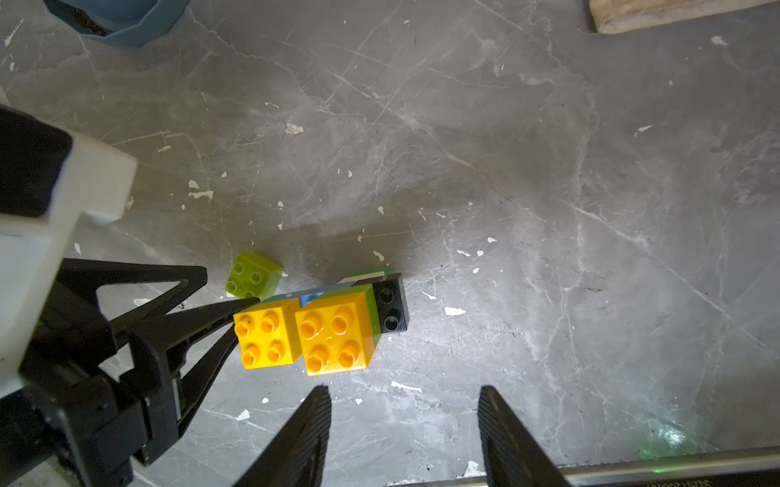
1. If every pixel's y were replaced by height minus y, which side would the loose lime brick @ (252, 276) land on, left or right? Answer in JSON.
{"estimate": "left"}
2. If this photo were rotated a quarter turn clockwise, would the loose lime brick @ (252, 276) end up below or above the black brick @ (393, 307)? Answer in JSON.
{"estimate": "above"}
